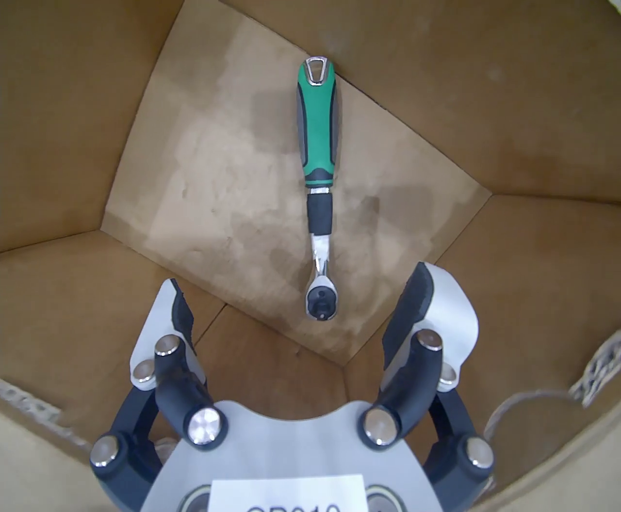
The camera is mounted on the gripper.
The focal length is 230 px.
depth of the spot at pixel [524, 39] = 3 in.
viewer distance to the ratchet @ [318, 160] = 7 in.
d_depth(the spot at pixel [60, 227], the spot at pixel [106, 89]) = 1 in.
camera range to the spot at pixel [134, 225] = 9 in.
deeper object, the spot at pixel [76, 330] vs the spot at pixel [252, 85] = The spot at pixel [252, 85].
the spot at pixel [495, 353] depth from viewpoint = 5 in.
